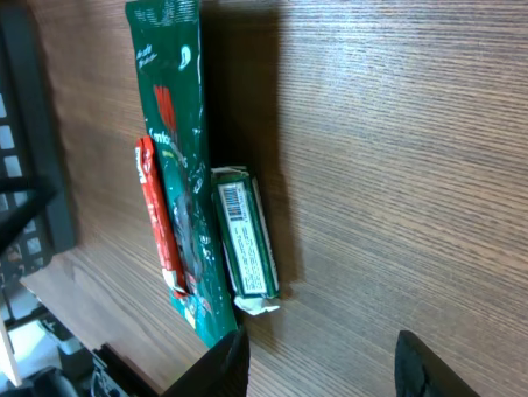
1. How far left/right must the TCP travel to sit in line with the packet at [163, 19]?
0.104 metres to the left
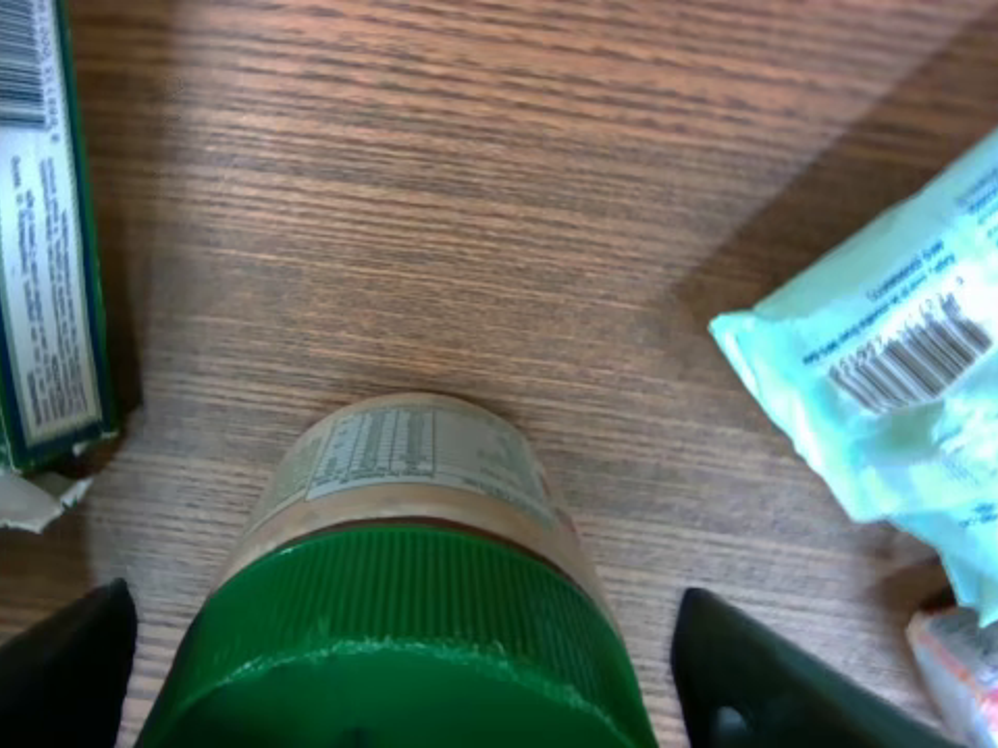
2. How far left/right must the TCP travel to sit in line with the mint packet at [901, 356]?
0.086 metres to the right
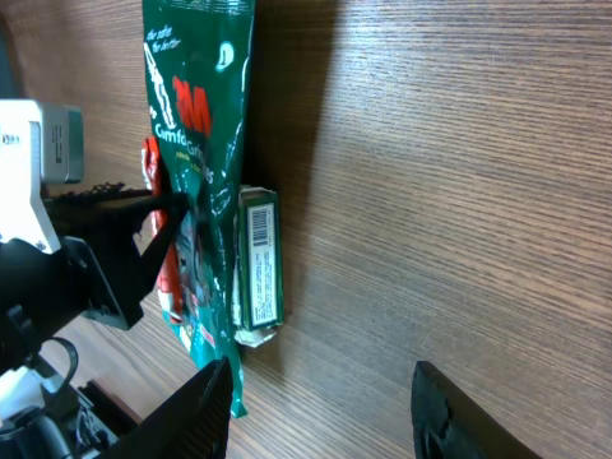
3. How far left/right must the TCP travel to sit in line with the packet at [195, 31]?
0.070 metres to the left
